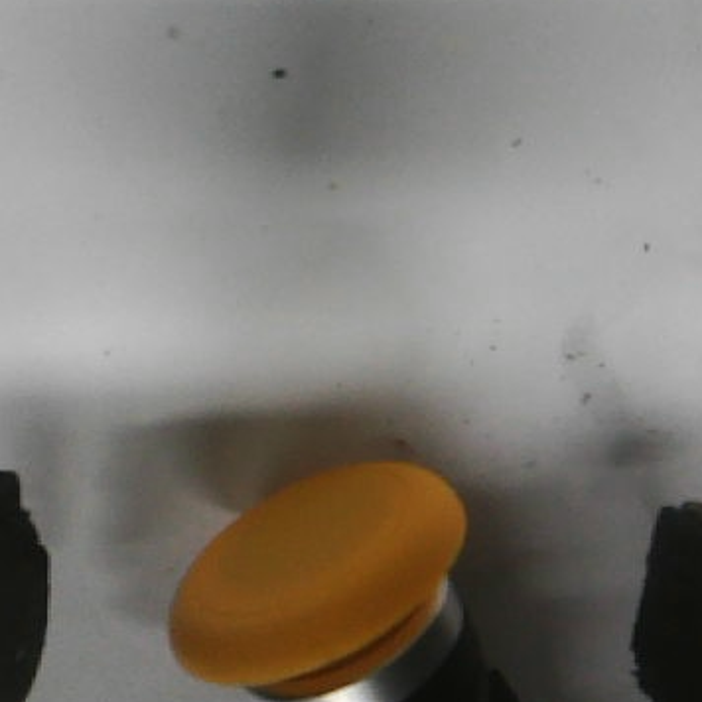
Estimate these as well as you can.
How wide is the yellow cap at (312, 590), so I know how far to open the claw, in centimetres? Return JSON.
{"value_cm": 3.8}
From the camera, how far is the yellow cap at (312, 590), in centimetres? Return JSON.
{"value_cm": 10.8}
